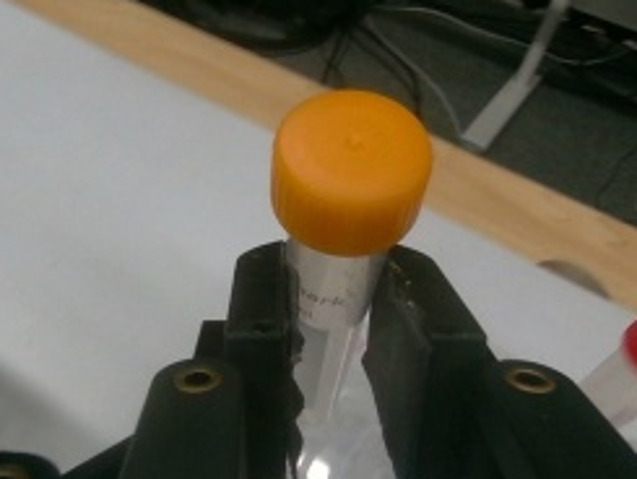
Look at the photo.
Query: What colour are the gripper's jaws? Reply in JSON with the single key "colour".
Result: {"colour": "black"}
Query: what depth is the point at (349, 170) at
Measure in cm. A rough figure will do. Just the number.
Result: 6
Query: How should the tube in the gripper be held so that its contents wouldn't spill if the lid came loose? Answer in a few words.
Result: Upright, with the lid on top.
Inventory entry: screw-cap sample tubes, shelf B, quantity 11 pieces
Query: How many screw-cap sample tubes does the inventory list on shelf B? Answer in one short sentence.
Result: The inventory lists 11 pieces on shelf B.
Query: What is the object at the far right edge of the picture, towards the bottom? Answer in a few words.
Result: A clear tube with a red cap.
